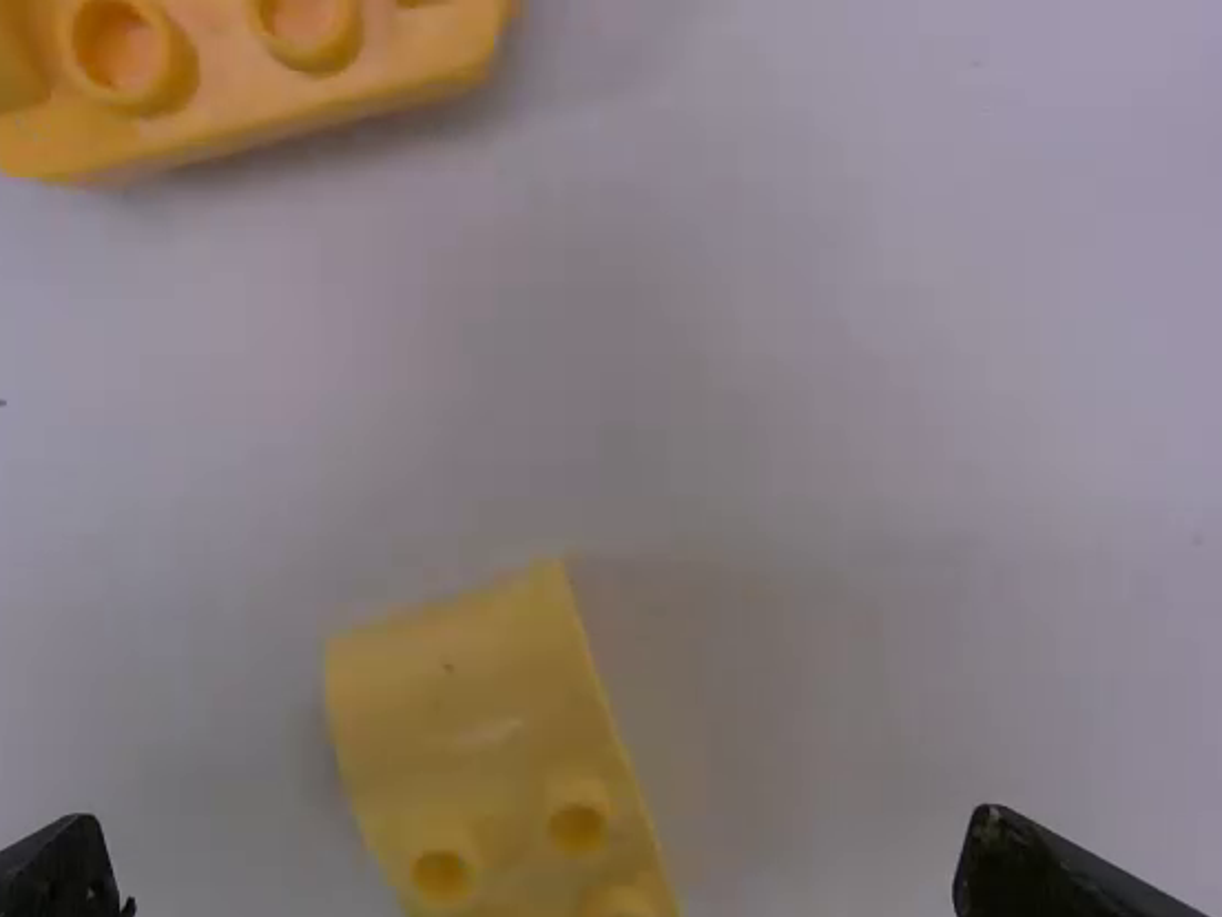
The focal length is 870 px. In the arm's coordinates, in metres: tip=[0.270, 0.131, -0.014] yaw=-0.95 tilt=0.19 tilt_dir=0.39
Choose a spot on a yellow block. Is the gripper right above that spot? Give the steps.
Yellow block: pixel (508, 798)
Going straight down, the gripper lands at: (537, 849)
Offset right in the picture ≈ -0.003 m
Offset up in the picture ≈ 0.006 m
Picture right, in the arm's axes = (cos(yaw), sin(yaw)) = (cos(-0.95), sin(-0.95)) = (0.582, -0.813)
Picture up, in the arm's axes = (-sin(yaw), cos(yaw)) = (0.813, 0.582)
Move = offset right * picture right + offset up * picture up = -0.003 * (0.582, -0.813) + 0.006 * (0.813, 0.582) = (0.003, 0.006) m
Goal = tip + move = (0.270, 0.131) + (0.003, 0.006) = (0.273, 0.137) m
Length of the move = sqrt(0.003^2 + 0.006^2) = 0.007 m
Lined up (within 0.02 m)? 0.007 < 0.02, so yes
